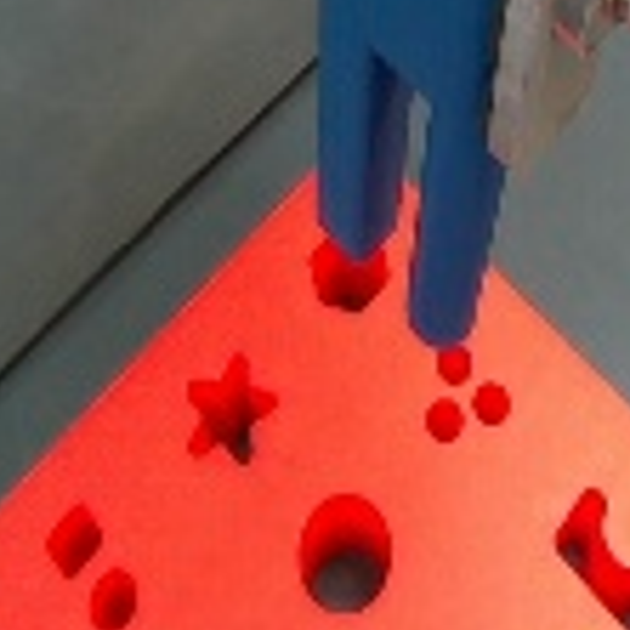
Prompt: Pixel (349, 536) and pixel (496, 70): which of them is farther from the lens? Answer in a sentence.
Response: Pixel (349, 536) lies farther out.

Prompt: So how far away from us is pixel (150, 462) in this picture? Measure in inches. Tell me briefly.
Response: About 14.4 inches from the camera.

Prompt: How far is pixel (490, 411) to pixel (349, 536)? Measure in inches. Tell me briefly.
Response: Around 2.8 inches.

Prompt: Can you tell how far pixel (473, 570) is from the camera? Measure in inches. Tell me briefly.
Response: Roughly 13.4 inches.

